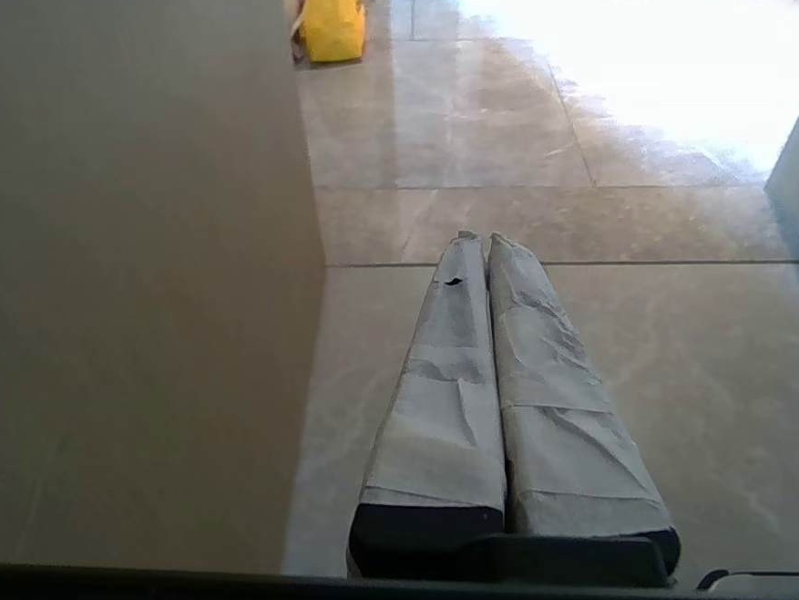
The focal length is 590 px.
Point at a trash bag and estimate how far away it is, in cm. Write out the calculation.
Position in the image: (332, 14)
Edges: (305, 4), (362, 4)
Size in pixels = 362 − 305 = 57 px
True size ≈ 16.7 cm
Depth = focal length × true size / size in pixels = 590 × 16.7 / 57 = 172.9 cm
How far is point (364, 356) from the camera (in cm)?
95.8
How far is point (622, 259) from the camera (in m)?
1.130
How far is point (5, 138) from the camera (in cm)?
25.0
